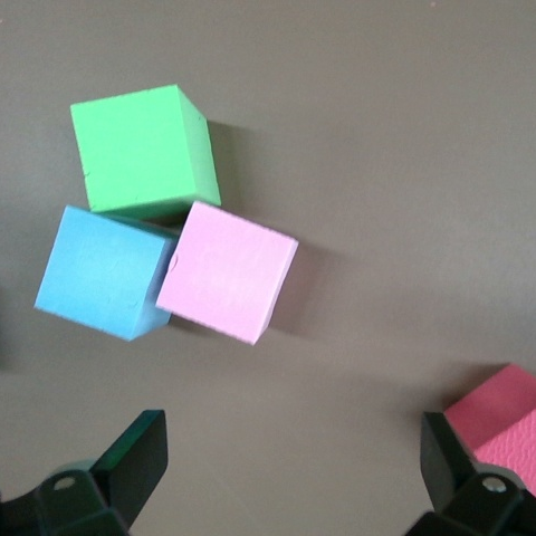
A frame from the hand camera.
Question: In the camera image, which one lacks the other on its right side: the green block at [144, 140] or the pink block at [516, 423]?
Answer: the pink block

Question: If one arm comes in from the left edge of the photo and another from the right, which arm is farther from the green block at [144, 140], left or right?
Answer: right

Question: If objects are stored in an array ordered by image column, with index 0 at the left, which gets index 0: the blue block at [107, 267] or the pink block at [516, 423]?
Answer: the blue block

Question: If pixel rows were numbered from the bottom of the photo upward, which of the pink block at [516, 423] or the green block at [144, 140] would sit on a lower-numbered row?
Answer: the pink block

